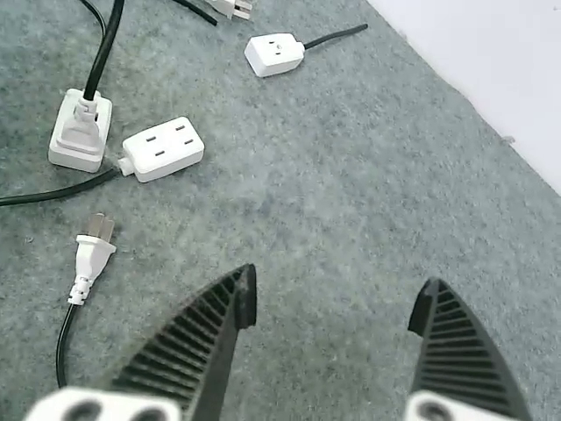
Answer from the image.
(1) If you stretched a string from the point at (315, 220) straight to the point at (435, 315), how long would it be? Tell me briefly.
Solution: roughly 0.224 m
(2) If you stretched a string from the point at (476, 226) straight to the point at (404, 339), how long would it be? Tell me briefly.
Solution: roughly 0.166 m
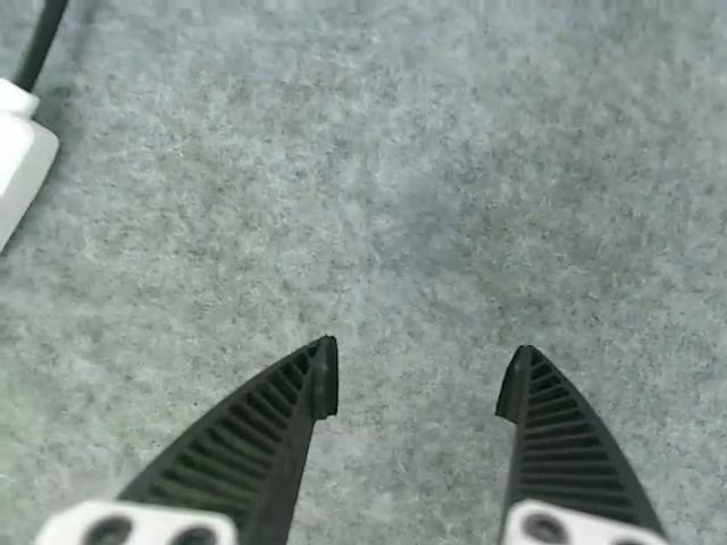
(3) If you stretched a string from the point at (342, 212) straight to the point at (124, 195), how long would it be? Tell me briefly.
Solution: roughly 0.073 m
(4) If you stretched a string from the point at (123, 394) straight to the point at (648, 369), how long would it be? Tell me briefly.
Solution: roughly 0.190 m
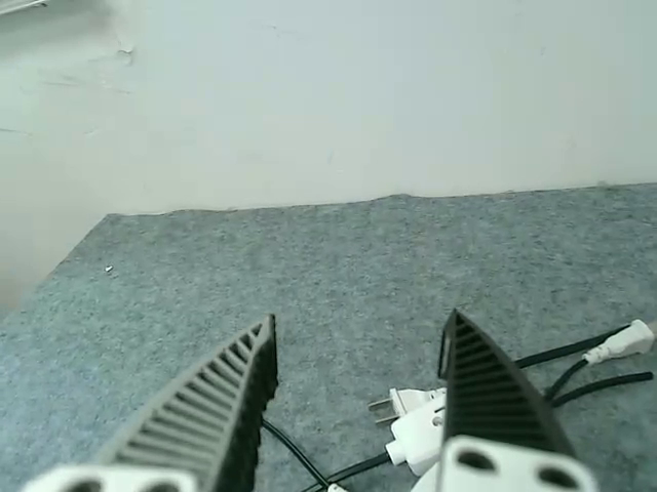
(5) If you stretched a string from the point at (501, 171) straight to the point at (36, 412), how long would it be? Tell me briefly.
Solution: roughly 0.446 m
(6) If you stretched a string from the point at (276, 228) straight to the point at (508, 399), how long would it be? Tell me briefly.
Solution: roughly 0.413 m
